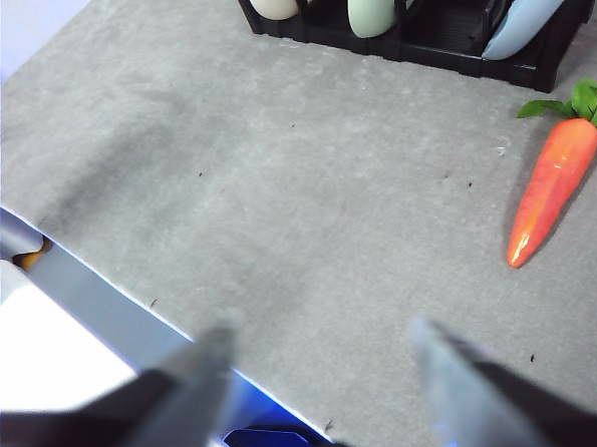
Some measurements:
(1) Give the lateral move that would center the gripper on the carrot located at [552, 186]. A rough figure will do. Answer in a sentence.
Solution: Laterally, the carrot located at [552, 186] lies away from the gripper tips by 18 centimetres to the right.
(2) How far ahead along the tool axis is the carrot located at [552, 186] from the TCP? A rough figure will do. Answer in a sentence.
Solution: Depth-wise, along the approach, the carrot located at [552, 186] lies in front of the fingers by 24 centimetres.
